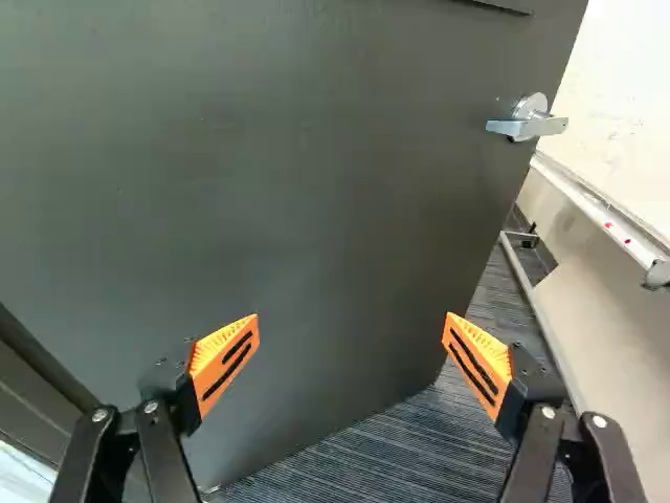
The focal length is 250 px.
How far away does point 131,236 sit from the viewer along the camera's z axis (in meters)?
0.311

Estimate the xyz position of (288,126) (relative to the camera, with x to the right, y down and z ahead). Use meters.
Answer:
(-0.071, -0.175, 0.321)

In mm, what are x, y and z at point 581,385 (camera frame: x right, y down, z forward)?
(980, 504, 1001)

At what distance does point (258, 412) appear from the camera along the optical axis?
2.072ft

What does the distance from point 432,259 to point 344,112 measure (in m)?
0.392

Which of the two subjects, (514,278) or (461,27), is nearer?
(461,27)

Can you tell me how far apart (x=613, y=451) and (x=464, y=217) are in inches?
21.41

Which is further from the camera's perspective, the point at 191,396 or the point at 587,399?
the point at 587,399

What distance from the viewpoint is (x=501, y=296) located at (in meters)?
1.568

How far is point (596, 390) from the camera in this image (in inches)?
36.29

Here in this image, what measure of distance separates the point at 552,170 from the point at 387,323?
1359 mm

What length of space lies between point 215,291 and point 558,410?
0.421m

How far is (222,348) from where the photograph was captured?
0.139 m

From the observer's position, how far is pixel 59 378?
14.33 inches

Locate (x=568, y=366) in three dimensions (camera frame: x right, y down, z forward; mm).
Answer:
(1005, 462, 1092)

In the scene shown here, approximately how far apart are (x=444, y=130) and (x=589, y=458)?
45.4 centimetres

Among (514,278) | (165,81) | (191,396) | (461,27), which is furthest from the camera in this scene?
(514,278)

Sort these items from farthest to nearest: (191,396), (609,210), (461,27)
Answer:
(609,210), (461,27), (191,396)

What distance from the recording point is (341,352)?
647 mm

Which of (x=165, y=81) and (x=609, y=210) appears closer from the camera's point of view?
(x=165, y=81)

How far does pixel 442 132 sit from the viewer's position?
0.425m

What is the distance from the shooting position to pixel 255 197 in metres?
0.351

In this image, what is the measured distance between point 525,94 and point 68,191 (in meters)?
0.705
